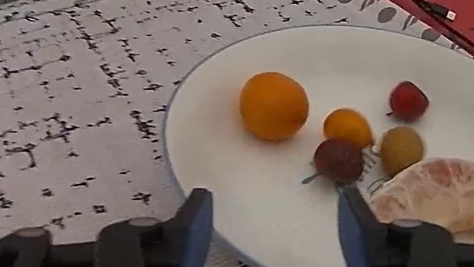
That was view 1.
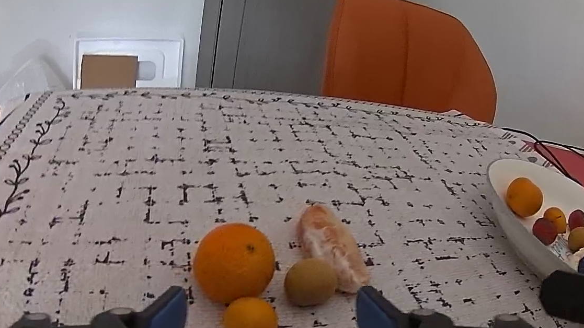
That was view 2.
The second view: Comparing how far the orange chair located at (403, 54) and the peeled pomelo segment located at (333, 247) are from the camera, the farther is the orange chair.
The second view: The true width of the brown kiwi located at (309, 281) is 2.8 centimetres.
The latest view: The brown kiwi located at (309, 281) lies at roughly 19.8 centimetres from the camera.
